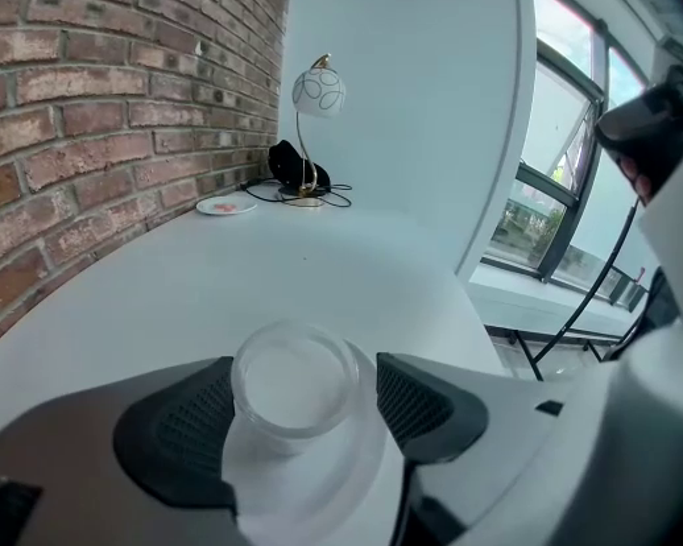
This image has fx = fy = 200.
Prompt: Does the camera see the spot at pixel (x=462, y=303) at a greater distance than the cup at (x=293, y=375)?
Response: Yep.

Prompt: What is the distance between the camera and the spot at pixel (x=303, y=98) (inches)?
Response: 14 in.

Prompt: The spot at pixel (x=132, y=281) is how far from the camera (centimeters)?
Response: 18 cm.

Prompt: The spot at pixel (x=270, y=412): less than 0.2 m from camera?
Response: Yep.

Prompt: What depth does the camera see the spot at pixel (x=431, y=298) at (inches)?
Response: 11 in.

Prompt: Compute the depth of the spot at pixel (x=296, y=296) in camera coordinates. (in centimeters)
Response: 24 cm.

